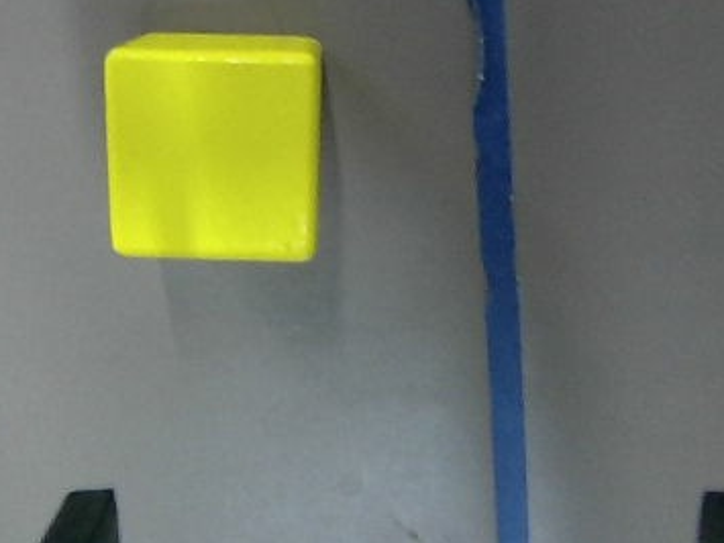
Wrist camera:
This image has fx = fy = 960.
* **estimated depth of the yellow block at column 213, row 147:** 224 mm
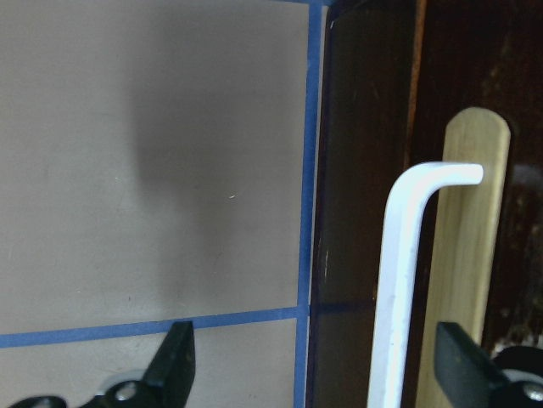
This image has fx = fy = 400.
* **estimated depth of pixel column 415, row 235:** 143 mm
